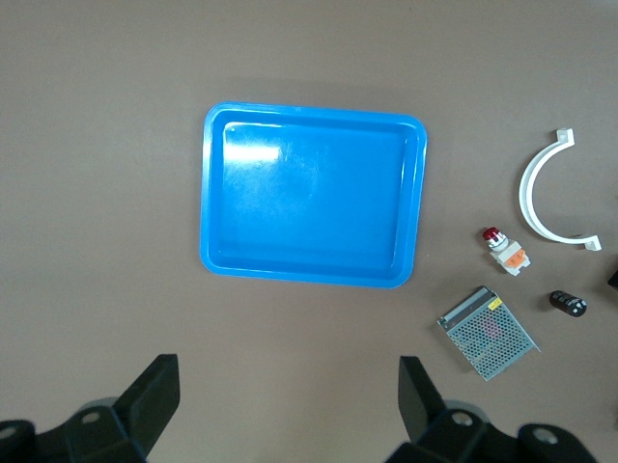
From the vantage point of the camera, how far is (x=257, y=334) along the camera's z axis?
631mm

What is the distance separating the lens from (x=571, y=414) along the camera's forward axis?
64.6 cm

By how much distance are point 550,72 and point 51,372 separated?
95.4 cm

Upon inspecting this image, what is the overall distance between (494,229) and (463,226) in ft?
0.154

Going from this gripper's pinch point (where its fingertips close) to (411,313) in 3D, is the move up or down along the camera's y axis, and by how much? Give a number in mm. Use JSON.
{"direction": "down", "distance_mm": 68}

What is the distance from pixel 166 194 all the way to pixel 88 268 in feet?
0.606

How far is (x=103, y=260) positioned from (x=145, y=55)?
33.4cm

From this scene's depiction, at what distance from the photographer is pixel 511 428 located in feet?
2.136

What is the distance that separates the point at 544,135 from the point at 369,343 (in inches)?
17.08

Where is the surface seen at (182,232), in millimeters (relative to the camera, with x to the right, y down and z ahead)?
(-211, -4, 607)

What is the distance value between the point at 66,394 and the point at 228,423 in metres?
0.289

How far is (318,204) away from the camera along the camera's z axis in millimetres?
597

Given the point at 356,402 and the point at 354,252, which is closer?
the point at 354,252

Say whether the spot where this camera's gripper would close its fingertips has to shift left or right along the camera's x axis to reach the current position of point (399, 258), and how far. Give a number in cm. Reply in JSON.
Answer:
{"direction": "right", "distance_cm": 14.9}

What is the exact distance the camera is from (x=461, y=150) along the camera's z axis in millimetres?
584

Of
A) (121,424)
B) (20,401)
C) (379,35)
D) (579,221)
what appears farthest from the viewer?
(20,401)

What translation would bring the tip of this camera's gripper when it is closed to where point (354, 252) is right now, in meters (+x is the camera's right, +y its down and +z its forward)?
(0.080, -0.035, 0.444)

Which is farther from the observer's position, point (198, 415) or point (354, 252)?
point (198, 415)

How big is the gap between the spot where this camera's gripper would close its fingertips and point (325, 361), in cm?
49.7

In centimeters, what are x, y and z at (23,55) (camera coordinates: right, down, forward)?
(-44.2, -27.7, 57.0)

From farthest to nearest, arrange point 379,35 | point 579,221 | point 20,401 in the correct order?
point 20,401, point 579,221, point 379,35

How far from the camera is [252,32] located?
56.2 cm

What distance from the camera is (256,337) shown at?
2.072ft

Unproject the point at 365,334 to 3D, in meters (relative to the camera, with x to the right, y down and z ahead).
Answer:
(0.090, 0.166, 0.629)

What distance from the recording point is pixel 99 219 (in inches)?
23.83

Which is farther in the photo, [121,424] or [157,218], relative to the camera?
[157,218]

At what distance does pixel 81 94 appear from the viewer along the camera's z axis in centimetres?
57.7
